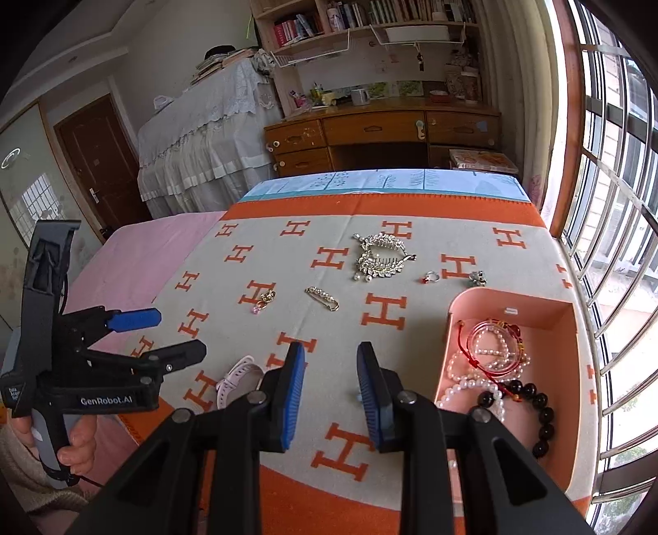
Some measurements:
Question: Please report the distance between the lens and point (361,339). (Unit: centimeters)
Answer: 25.0

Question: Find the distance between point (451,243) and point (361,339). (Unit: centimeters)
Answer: 18.5

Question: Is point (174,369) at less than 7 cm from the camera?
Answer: No.

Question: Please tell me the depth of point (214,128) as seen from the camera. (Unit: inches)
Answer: 47.2

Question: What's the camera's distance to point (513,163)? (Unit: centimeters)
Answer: 71.2

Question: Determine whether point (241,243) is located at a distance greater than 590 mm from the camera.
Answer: No.

